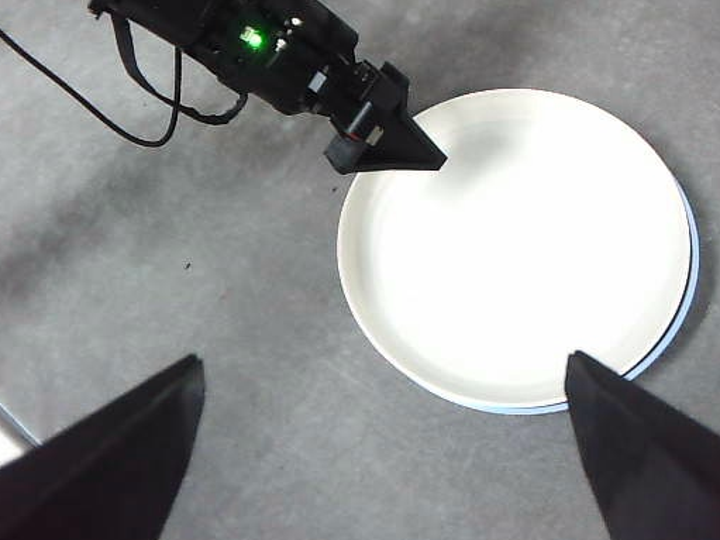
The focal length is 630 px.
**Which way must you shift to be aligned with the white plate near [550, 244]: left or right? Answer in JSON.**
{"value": "right"}

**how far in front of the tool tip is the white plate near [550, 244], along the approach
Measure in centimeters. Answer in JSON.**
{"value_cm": 25.7}

